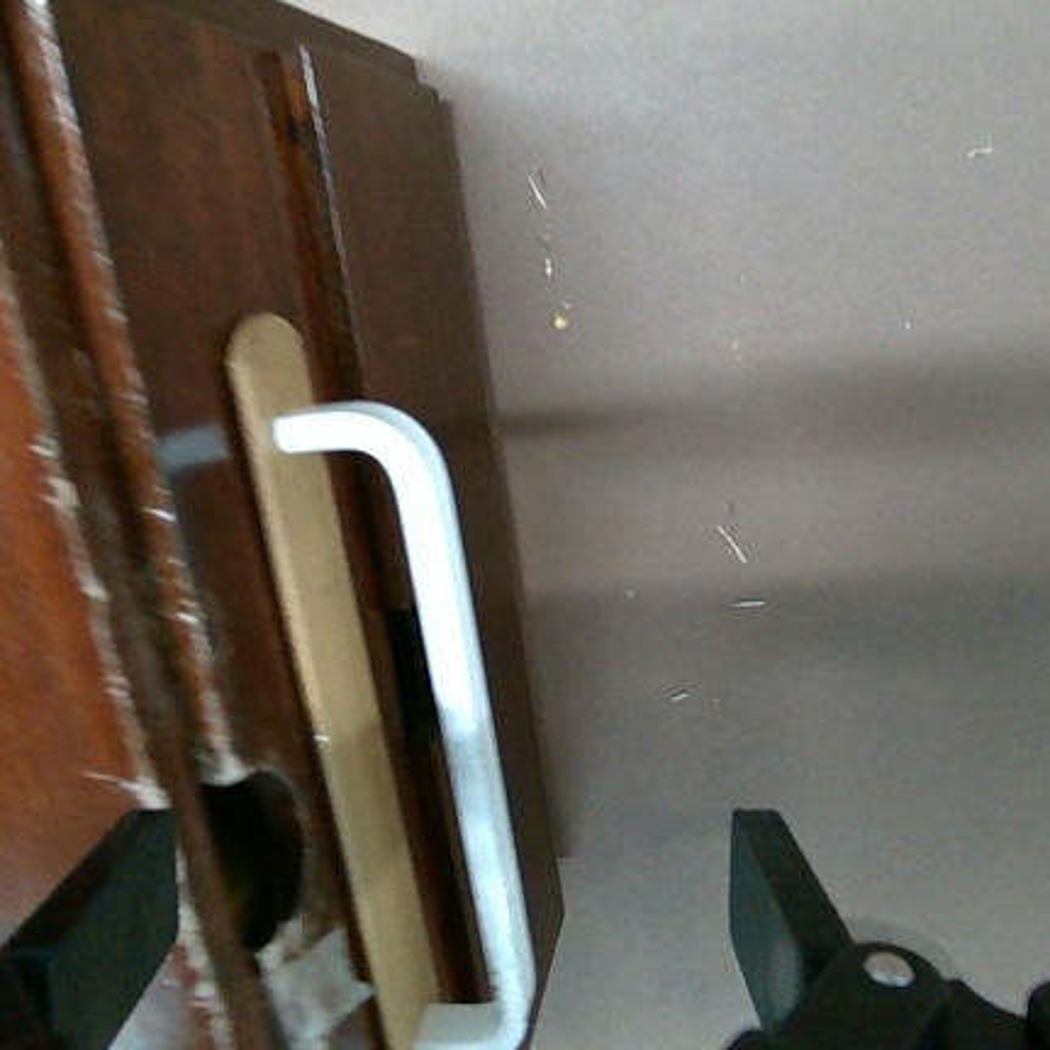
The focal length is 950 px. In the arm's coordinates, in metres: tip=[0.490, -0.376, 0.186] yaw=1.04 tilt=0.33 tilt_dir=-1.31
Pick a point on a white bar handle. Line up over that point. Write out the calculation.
White bar handle: at (447, 685)
Going straight down, the gripper lands at: (610, 481)
Gap right in the image ≈ -0.013 m
Gap up in the image ≈ 0.005 m, ignoring height (the point only appears below the landing spot because of the viewpoint)
Image right, in the arm's axes = (cos(yaw), sin(yaw)) = (cos(1.04), sin(1.04)) = (0.506, 0.862)
Image up, in the arm's axes = (-sin(yaw), cos(yaw)) = (-0.862, 0.506)
Move = gap right · image right + gap up · image up = -0.013 · (0.506, 0.862) + 0.005 · (-0.862, 0.506) = (-0.011, -0.009) m
Goal = tip + move = (0.490, -0.376) + (-0.011, -0.009) = (0.479, -0.385) m
Distance to move = √((-0.011)² + (-0.009)²) = 0.014 m
Lined up already (within 0.02 m)? 0.014 < 0.02, so yes
